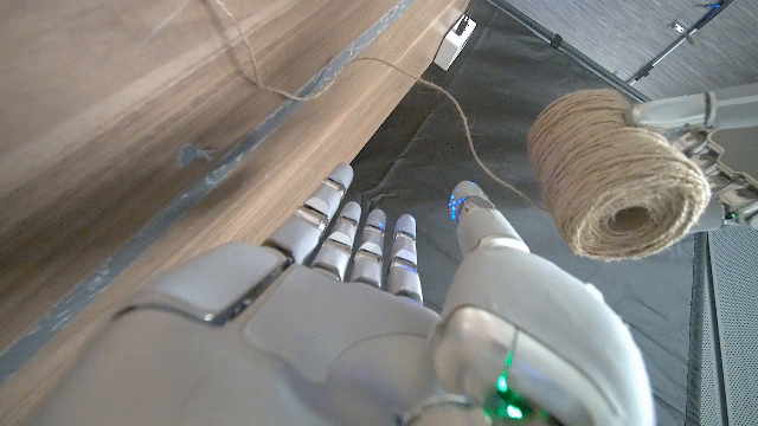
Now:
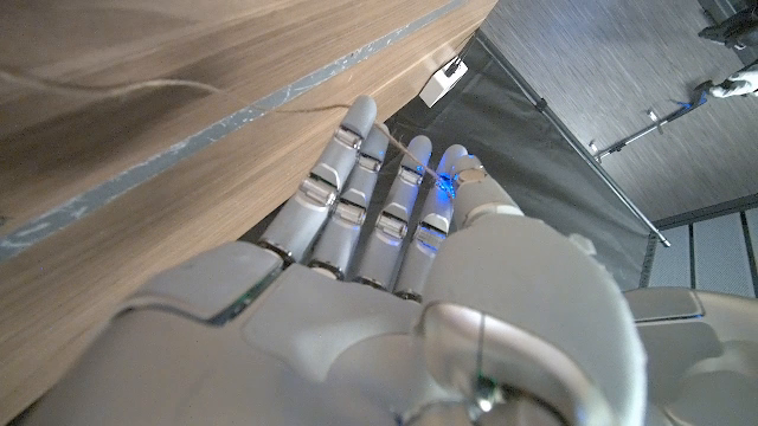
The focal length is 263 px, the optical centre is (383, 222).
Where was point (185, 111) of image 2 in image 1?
[296, 67]
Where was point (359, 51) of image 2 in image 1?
[396, 8]
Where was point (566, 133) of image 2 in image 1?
[588, 62]
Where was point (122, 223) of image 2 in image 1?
[253, 177]
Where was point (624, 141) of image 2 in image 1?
[651, 63]
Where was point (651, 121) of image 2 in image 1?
[679, 33]
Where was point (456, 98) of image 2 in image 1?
[469, 56]
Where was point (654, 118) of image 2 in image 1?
[681, 30]
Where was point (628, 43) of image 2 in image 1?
out of view
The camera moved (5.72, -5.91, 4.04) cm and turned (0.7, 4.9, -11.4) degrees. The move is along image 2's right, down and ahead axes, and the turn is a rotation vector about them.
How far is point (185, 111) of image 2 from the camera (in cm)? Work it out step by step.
Match in image 1: (296, 67)
Lens distortion: small, but non-square pixels can throw off triangulation
Depth ≈ 15.7 cm
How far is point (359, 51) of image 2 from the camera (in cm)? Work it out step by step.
Match in image 1: (396, 8)
Lens distortion: small, but non-square pixels can throw off triangulation
Depth ≈ 27.0 cm
